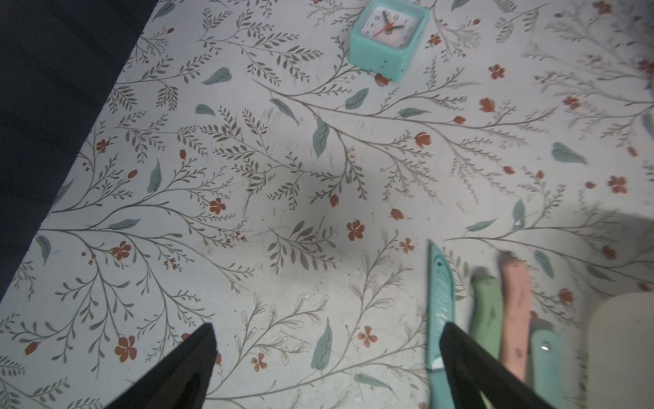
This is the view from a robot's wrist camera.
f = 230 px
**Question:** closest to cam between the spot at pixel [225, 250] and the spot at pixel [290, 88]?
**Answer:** spot at pixel [225, 250]

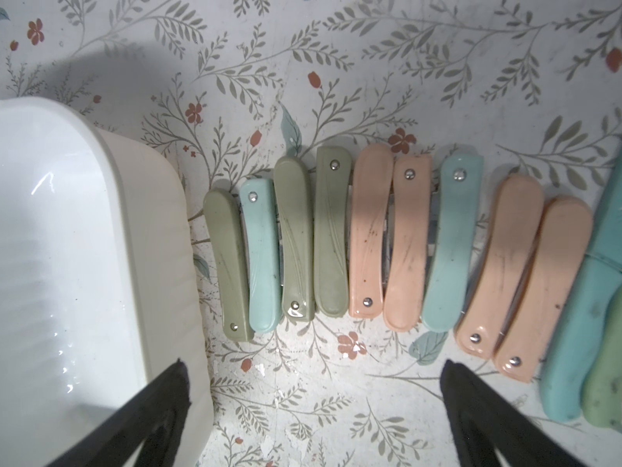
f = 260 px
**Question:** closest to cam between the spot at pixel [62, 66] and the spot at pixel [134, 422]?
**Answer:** spot at pixel [134, 422]

